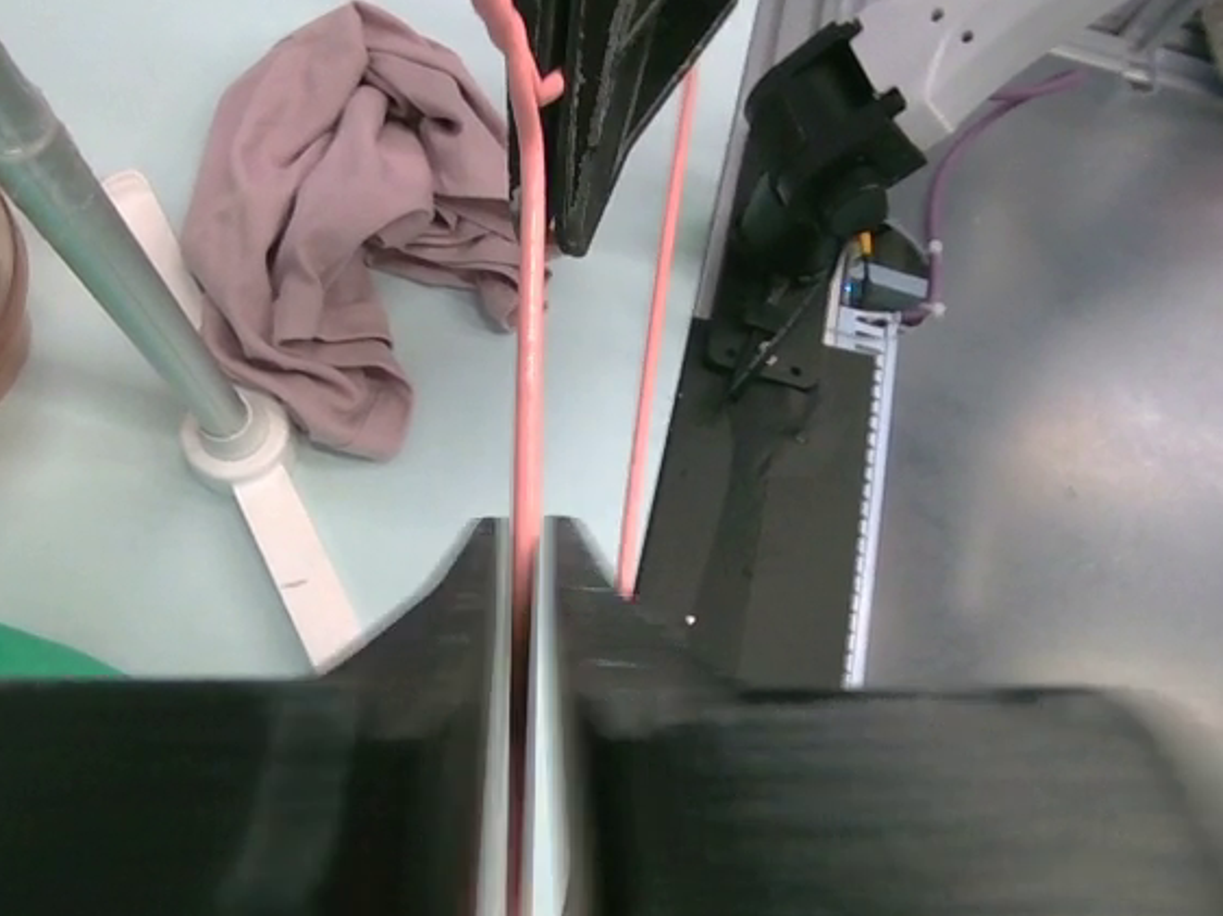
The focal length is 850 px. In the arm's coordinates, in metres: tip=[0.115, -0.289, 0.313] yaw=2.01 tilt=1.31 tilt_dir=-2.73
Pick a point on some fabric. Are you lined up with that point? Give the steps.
Fabric: at (355, 157)
Going straight down, the gripper lands at: (478, 721)
Error right in the image ≈ -0.074 m
Error up in the image ≈ 0.281 m
Image right, in the arm's axes = (cos(yaw), sin(yaw)) = (cos(2.01), sin(2.01)) = (-0.425, 0.905)
Image up, in the arm's axes = (-sin(yaw), cos(yaw)) = (-0.905, -0.425)
Move = error right * image right + error up * image up = -0.074 * (-0.425, 0.905) + 0.281 * (-0.905, -0.425) = (-0.223, -0.186) m
Target = tip + move = (0.115, -0.289) + (-0.223, -0.186) = (-0.108, -0.475) m
Length of the move = sqrt((-0.223)^2 + (-0.186)^2) = 0.290 m
Lined up (within 0.02 m)? 0.290 >= 0.02, so no
